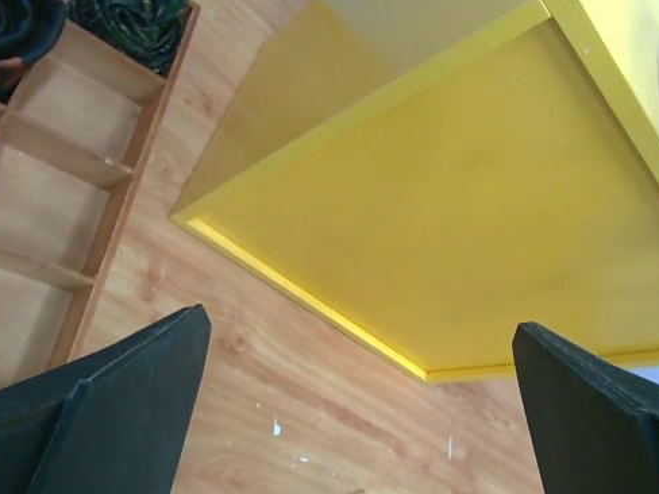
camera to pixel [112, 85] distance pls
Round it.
43 centimeters
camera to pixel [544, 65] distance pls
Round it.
23 centimeters
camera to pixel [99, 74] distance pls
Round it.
42 centimeters
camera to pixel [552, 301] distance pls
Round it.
40 centimeters
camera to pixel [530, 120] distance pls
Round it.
26 centimeters
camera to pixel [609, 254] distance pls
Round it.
33 centimeters
